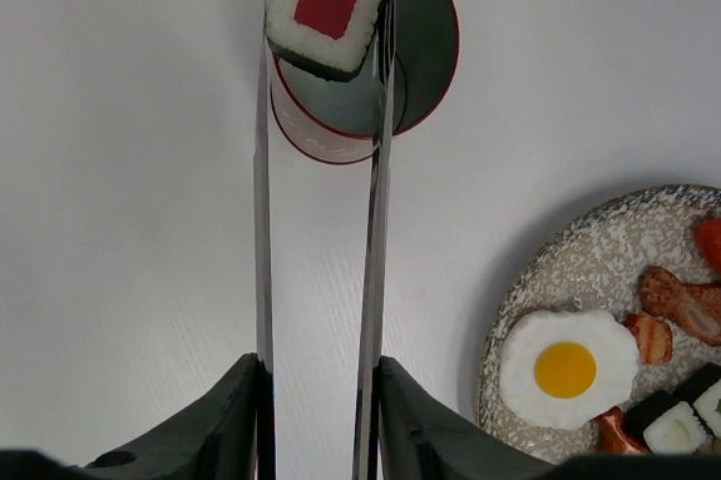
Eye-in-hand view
From this vantage point, how far off is the fried egg? Reply in plain English.
It's about 32.4 cm away.

how wide would u say the fried egg is
Reply in plain English.
It's about 9.1 cm across.

Let me check the distance from the fried egg at (568, 364) to the red-centred sushi roll at (322, 36). Reply in plain English.
Close to 25.7 cm.

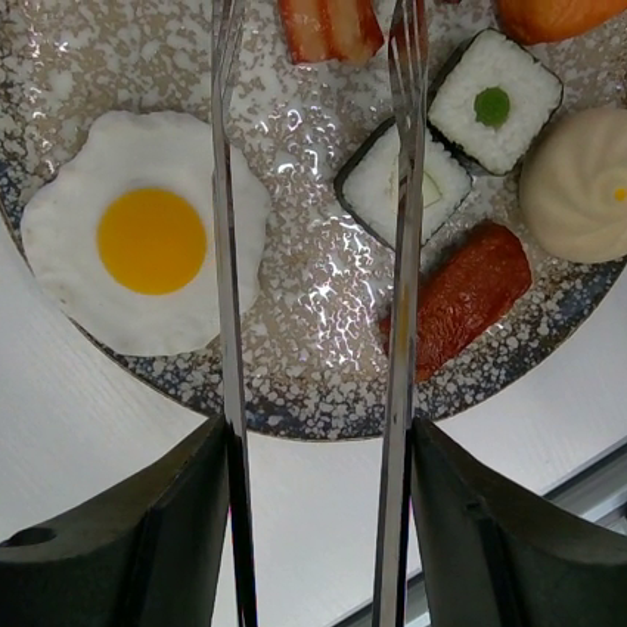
From this vantage point, how far off is the speckled plate? Reply in plain English.
It's about 20.2 cm away.

how wide would u say the sushi roll at (497, 96) is
Reply in plain English.
It's about 4.2 cm across.

Let me check the distance from the speckled plate at (49, 65) to the sushi roll at (497, 96). Reply in plain English.
Close to 16.1 cm.

